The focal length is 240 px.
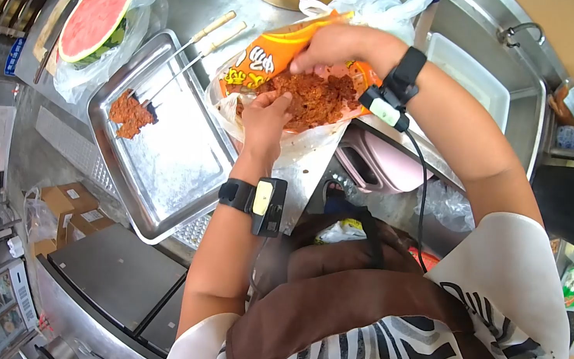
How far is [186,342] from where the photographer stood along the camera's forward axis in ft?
0.62

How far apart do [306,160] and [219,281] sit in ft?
0.91

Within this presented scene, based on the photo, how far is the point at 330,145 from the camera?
0.44m

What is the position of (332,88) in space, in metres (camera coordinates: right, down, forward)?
(0.084, -0.170, 0.419)

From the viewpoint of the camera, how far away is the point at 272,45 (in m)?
0.30

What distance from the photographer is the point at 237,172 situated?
0.30 meters

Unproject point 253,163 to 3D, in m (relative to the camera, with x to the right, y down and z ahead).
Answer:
(-0.043, -0.020, 0.303)

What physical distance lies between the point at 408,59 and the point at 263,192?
22.0cm

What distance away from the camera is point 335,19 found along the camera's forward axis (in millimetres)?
231

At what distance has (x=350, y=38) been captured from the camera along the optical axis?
22.1 cm

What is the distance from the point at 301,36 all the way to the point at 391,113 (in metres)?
0.15

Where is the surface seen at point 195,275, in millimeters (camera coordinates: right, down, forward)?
(-110, 113, 254)

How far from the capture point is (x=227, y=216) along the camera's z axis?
11.28 inches

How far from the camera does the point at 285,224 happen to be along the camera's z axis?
0.47m

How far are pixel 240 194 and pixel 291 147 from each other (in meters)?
0.14

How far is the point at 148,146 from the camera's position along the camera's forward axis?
466 millimetres
